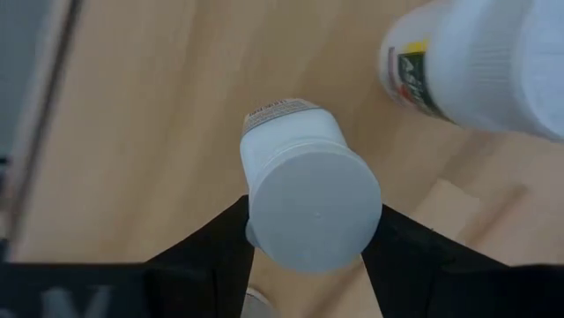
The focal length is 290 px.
1. How wide is the white cap at pixel [314, 198], for grasping purposes? Use inches. Tell me briefly.
About 1.5 inches across.
2. For this image, determine the depth of the white cap at pixel [314, 198]. Use inches. Tell me briefly.
The camera is 3.2 inches from the white cap at pixel [314, 198].
